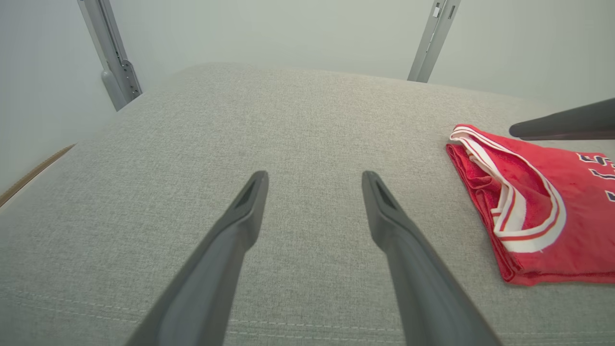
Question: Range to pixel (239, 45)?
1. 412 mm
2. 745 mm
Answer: 2. 745 mm

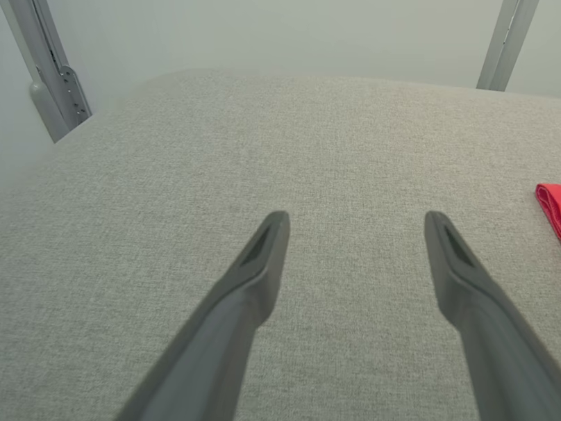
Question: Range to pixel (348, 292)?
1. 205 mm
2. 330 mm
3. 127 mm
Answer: 1. 205 mm

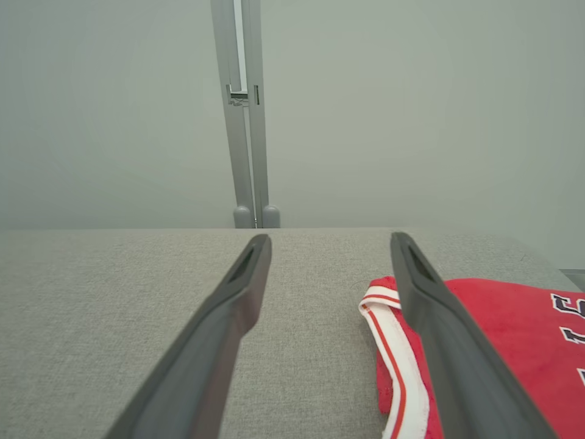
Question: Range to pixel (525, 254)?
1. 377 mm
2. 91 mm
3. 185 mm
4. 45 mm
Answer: 1. 377 mm

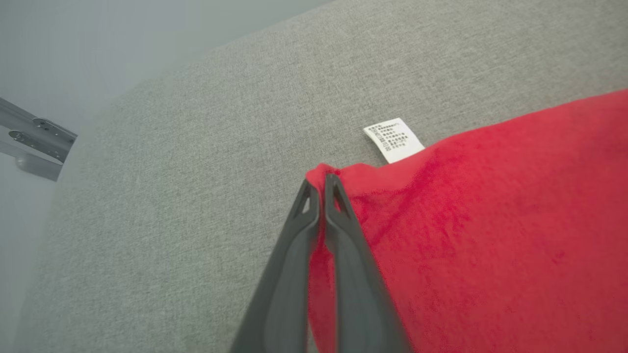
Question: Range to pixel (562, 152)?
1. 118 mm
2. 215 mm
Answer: 1. 118 mm

